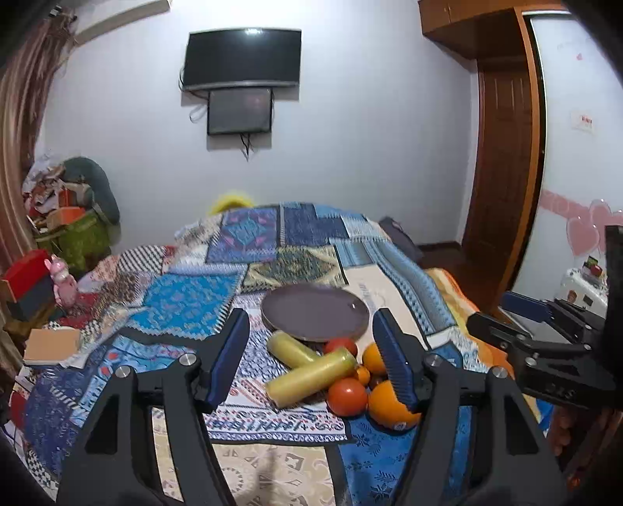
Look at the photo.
> Next: the point at column 167, row 93 or the point at column 157, row 221, which is closer to the camera?
The point at column 167, row 93
> Next: the point at column 273, row 83 or the point at column 461, row 213, which is closer to the camera?
The point at column 273, row 83
> Next: the point at column 108, row 216 or the point at column 495, row 266, which is closer to the camera?
The point at column 108, row 216
> What's the distance from my viewpoint to the point at column 334, row 160?
1.54 m
